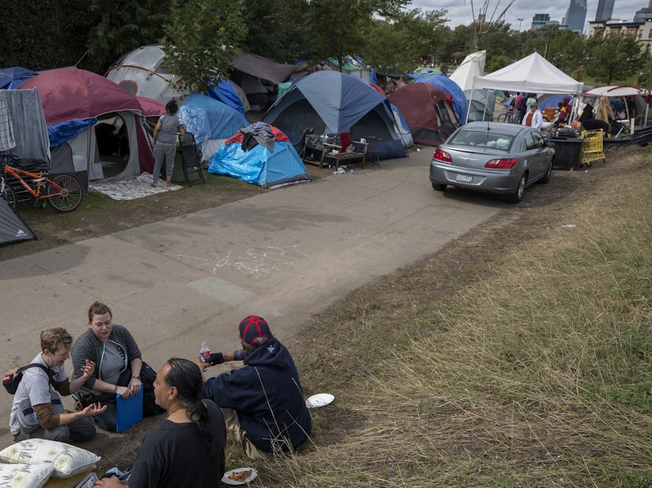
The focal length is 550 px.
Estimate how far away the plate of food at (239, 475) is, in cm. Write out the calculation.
Edges: (221, 479), (257, 474)
Real size ≈ 23.4 cm
Size in the image = √((257 - 221)² + (479 - 474)²) = 36 px
Distance = focal length · real size / size in the image = 550 · 23.4 / 36 = 357.5 cm
